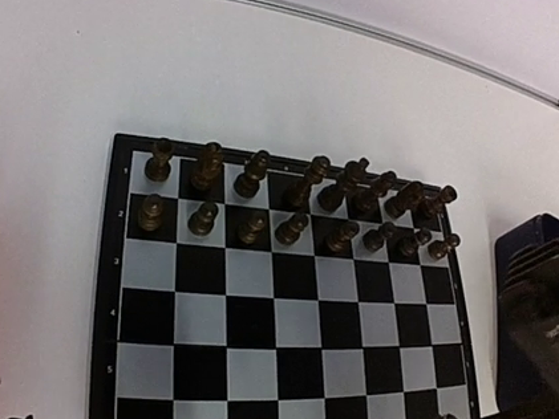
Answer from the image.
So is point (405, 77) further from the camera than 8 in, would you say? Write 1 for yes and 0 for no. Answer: 1
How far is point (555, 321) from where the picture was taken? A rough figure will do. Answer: Around 4 in
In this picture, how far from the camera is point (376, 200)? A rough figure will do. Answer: Around 13 in
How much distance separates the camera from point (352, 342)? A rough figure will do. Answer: Around 11 in
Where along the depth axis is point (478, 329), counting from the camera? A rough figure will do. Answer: Around 14 in
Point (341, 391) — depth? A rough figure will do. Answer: Around 11 in
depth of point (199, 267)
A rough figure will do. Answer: Around 11 in
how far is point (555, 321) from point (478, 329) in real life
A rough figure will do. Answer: Around 11 in
